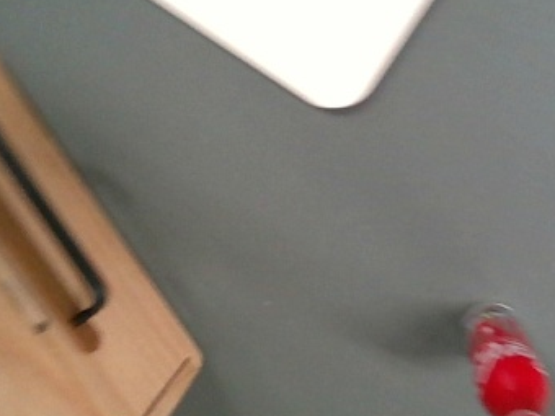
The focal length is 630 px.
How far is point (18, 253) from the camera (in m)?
0.421
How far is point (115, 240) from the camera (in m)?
0.550
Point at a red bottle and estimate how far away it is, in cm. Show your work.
Location: (513, 380)
Edge pixels: (479, 391), (537, 358)
Size in the image = √((537 − 479)² + (391 − 358)²) = 67 px
True size ≈ 5.0 cm
Distance from the camera = focal length × true size ÷ size in the image = 630 × 5.0 ÷ 67 = 47.0 cm
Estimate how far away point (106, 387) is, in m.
0.435
